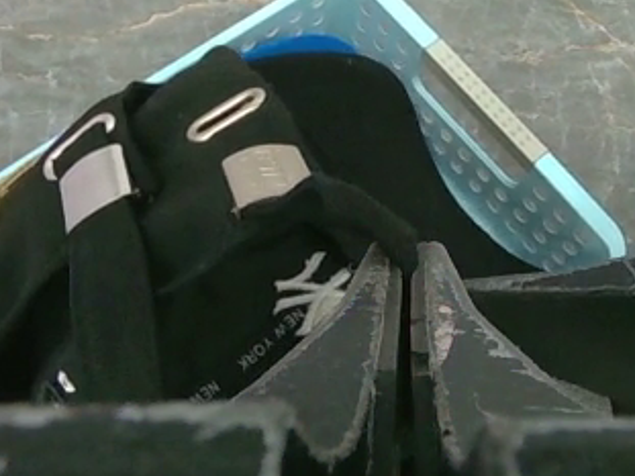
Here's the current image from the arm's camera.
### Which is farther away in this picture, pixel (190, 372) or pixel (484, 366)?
Pixel (190, 372) is further.

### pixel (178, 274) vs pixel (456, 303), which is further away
Pixel (178, 274).

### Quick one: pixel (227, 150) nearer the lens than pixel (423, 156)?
Yes

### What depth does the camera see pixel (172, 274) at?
19.7 cm or so.

